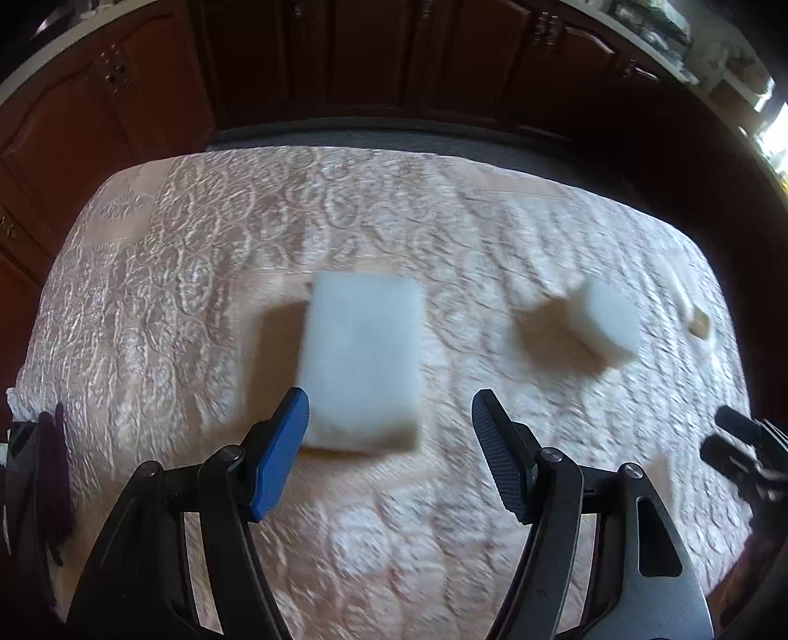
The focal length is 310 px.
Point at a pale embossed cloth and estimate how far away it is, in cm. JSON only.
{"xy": [168, 332], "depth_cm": 16.0}
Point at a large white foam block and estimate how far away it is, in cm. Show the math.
Pixel: (359, 363)
Edge pixels: (299, 359), (419, 365)
Span in pixels = sqrt((419 - 299)^2 + (365 - 359)^2) = 120 px
True span ≈ 5.6 cm
Depth = focal length * true span / span in pixels = 310 * 5.6 / 120 = 14.5 cm
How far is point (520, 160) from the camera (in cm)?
112.4
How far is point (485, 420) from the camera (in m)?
0.101
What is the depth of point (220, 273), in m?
0.179
